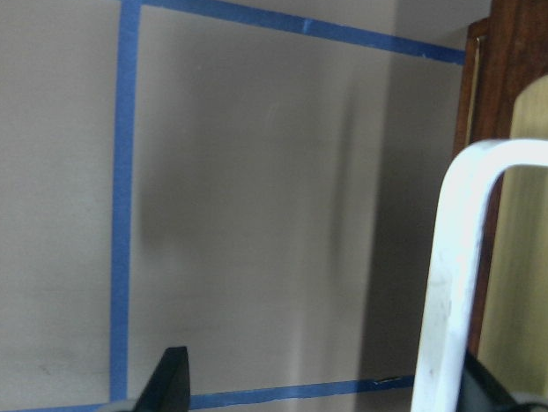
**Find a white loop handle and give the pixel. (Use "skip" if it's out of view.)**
(448, 286)

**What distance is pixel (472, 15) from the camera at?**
It's roughly 11.1 inches from the lens.

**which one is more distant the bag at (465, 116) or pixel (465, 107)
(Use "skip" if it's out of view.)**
skip

